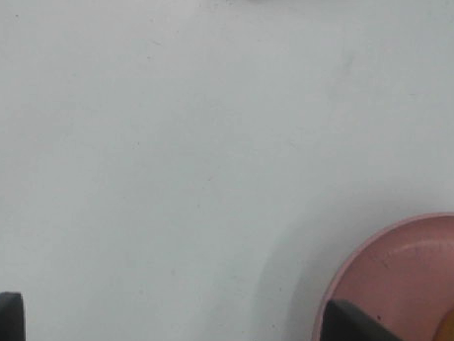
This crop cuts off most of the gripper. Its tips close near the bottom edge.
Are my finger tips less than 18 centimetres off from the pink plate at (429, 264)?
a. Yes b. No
b
